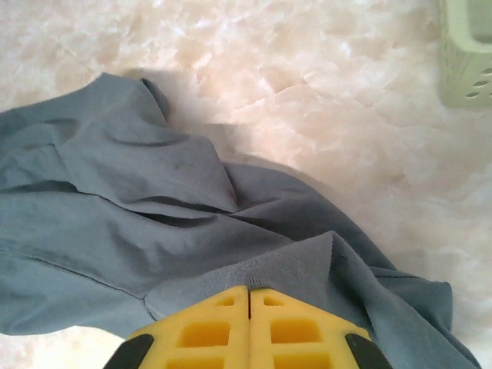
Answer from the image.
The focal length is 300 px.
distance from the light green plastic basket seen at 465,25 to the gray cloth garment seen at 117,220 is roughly 29 cm
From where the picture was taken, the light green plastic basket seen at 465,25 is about 18 cm away.
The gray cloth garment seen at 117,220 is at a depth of 27 cm.
